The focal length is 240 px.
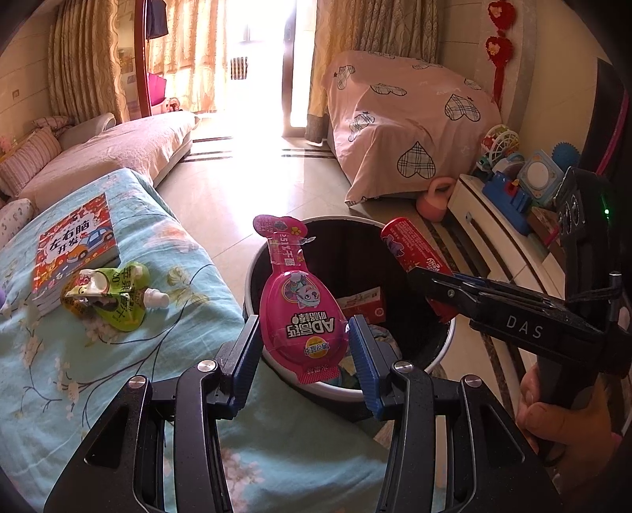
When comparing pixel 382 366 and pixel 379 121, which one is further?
pixel 379 121

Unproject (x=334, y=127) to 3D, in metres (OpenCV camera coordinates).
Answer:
(0.192, -0.833, 1.373)

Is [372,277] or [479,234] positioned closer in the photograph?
[372,277]

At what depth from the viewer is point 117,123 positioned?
4.788 ft

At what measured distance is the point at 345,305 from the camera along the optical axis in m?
0.308

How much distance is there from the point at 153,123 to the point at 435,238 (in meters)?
1.838

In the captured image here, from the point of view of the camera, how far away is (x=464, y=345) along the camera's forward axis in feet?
2.268

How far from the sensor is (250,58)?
2.314 m

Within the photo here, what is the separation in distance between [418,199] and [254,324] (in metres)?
1.314

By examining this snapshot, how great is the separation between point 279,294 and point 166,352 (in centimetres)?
14.3

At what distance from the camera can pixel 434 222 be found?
1.182 meters

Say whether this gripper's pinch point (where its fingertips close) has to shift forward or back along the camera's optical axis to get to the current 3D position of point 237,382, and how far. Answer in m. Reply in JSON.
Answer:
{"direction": "back", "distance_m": 0.056}

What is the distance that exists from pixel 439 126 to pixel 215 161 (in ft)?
4.860

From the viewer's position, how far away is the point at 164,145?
116.7 centimetres

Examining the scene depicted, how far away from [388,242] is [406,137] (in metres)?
0.992

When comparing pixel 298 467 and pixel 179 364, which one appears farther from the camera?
pixel 179 364

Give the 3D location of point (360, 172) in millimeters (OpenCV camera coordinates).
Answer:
(251, -390, 1031)

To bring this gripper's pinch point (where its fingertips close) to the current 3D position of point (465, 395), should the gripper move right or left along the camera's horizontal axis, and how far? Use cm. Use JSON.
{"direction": "right", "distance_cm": 5.3}

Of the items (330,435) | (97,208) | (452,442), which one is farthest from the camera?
(97,208)

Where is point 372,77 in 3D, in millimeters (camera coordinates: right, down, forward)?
(402, -1078, 1106)

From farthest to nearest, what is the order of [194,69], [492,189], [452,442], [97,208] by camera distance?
[194,69] → [492,189] → [97,208] → [452,442]

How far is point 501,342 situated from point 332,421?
94.4cm

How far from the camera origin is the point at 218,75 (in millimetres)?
2398

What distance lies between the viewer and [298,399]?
16.1 cm

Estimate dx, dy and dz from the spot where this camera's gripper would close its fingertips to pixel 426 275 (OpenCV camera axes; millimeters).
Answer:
(81, -24, 17)

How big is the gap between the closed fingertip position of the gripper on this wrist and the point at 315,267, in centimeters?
18.1

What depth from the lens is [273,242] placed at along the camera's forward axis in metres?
0.145
